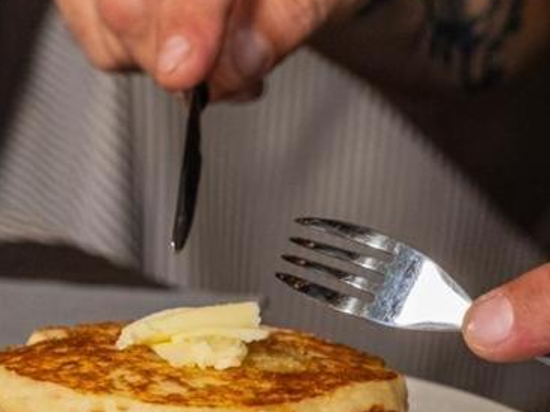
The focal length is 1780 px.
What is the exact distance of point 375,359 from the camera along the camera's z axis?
711mm

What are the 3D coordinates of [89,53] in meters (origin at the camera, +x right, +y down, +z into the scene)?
(-0.11, -0.09, 1.08)

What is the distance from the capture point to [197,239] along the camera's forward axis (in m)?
1.61

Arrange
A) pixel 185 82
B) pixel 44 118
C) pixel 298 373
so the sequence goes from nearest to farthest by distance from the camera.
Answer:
pixel 298 373 → pixel 185 82 → pixel 44 118

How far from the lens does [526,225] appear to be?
2.30 m

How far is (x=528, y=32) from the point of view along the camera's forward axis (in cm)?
146

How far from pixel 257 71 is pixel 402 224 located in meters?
0.83

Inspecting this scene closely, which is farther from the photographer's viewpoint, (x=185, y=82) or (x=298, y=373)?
(x=185, y=82)

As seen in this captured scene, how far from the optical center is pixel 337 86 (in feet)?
5.80

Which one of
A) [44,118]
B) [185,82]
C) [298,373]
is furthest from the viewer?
[44,118]

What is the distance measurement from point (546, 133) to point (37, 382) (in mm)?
1739

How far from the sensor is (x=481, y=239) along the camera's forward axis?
1.93m

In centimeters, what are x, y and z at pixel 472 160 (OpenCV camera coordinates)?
(24, -6, 219)

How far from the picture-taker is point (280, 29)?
1.06 m

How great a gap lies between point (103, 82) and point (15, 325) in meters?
0.80

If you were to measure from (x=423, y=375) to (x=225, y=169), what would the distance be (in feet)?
0.93

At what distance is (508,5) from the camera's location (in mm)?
1439

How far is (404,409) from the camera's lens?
694mm

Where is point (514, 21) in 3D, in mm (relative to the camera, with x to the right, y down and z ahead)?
(195, -150, 1445)

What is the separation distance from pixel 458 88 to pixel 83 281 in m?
0.52

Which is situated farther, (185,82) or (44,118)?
(44,118)

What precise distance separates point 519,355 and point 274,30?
0.48 meters
